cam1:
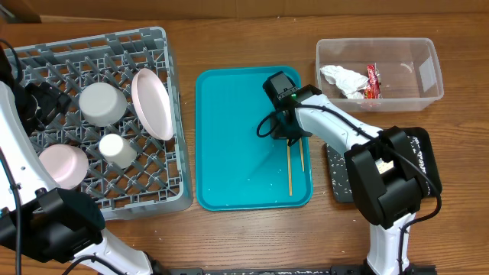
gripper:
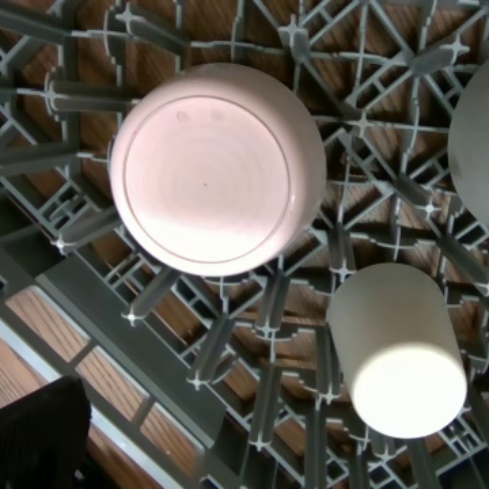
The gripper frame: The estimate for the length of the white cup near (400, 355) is 0.10 m.
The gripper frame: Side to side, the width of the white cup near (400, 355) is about 0.06 m.
